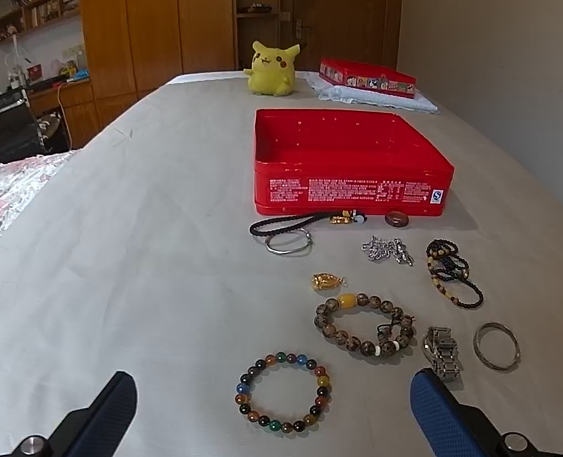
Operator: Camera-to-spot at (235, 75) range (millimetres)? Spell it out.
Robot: One thousand one hundred ninety-two millimetres.
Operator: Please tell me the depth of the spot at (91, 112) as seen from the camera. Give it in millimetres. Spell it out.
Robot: Two thousand two hundred thirteen millimetres.
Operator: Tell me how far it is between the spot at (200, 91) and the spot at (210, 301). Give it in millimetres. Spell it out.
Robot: Eight hundred fifty-eight millimetres.
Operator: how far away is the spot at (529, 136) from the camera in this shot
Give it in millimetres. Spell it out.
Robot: One thousand one hundred thirty-five millimetres.
